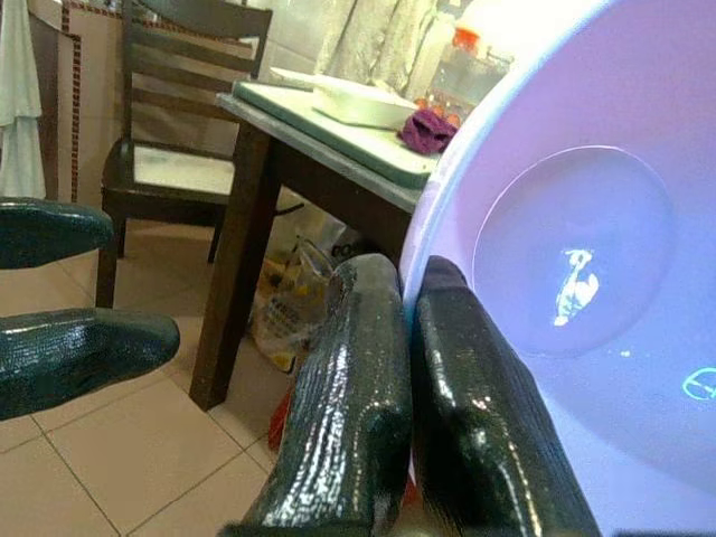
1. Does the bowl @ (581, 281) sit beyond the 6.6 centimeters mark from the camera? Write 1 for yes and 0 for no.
1
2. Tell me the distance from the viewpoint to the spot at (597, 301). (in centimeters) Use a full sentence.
The estimated depth of the spot at (597, 301) from the camera is 14.0 centimeters.
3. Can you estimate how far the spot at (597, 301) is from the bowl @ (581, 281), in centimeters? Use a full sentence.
From the bowl @ (581, 281) to the spot at (597, 301) it is 1.0 centimeters.
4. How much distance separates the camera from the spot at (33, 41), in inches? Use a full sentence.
Along the camera's viewing axis, the spot at (33, 41) is 50.2 inches out.
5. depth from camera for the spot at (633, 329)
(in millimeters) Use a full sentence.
Along the camera's viewing axis, the spot at (633, 329) is 145 millimeters out.
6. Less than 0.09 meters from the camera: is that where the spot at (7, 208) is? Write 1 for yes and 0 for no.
0
